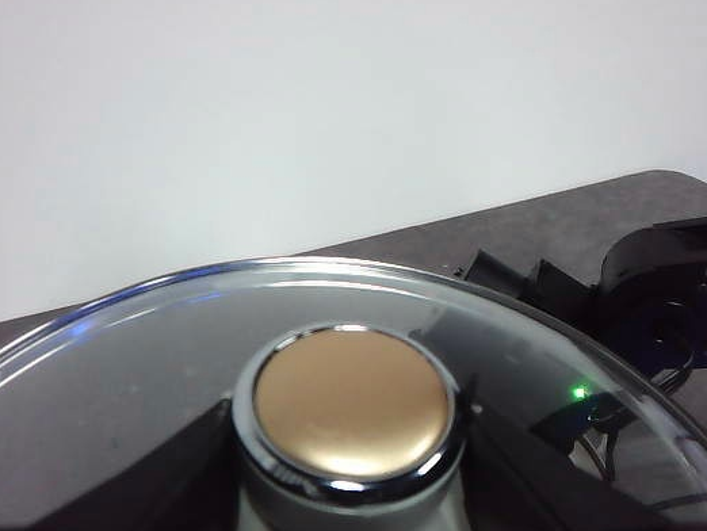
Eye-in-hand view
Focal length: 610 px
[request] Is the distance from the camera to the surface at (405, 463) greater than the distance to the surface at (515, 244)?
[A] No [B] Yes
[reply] [A]
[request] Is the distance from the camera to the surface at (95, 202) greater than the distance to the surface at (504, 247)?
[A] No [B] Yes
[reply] [A]
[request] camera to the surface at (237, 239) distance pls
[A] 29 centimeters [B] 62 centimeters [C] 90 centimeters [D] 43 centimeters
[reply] [C]
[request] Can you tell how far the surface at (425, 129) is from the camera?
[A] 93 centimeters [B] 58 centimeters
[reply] [A]
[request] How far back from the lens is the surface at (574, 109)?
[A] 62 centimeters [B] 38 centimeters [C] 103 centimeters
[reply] [C]
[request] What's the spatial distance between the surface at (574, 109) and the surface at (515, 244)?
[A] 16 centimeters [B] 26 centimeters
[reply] [B]
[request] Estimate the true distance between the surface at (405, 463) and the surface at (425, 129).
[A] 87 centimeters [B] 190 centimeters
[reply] [A]
